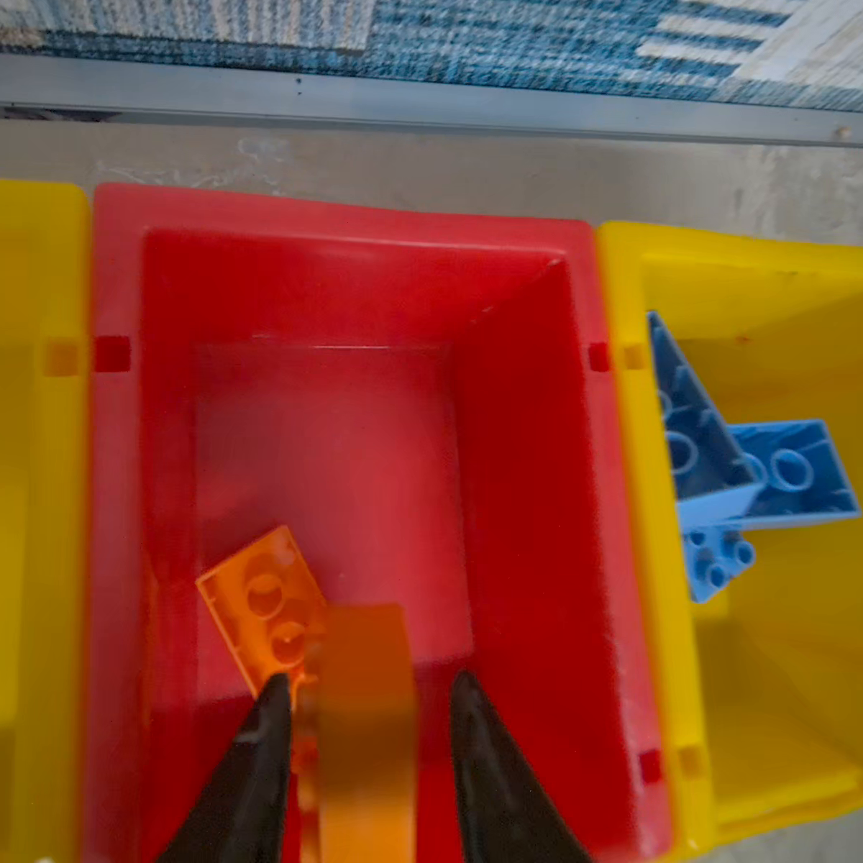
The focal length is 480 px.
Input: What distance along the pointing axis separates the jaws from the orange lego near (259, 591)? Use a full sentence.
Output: Ignoring sideways offset, the orange lego near (259, 591) is ahead of the fingertips along the gripper's axis by 42 mm.
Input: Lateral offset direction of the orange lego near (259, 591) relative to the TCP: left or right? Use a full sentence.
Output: Horizontally, the orange lego near (259, 591) is offset from the gripper to the left.
